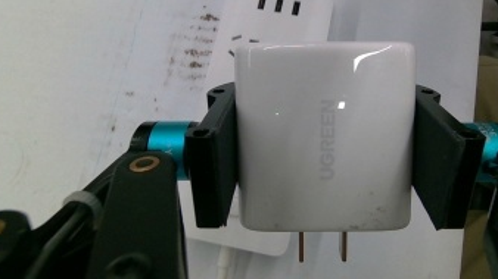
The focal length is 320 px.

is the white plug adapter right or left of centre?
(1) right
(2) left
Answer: 1
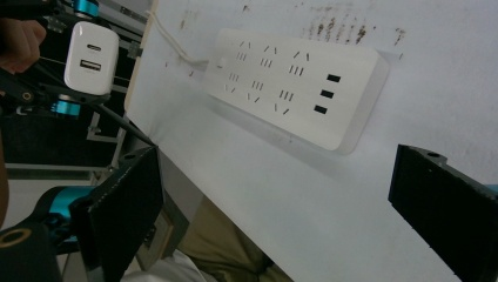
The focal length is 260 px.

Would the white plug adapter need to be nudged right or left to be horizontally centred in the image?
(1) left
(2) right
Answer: 2
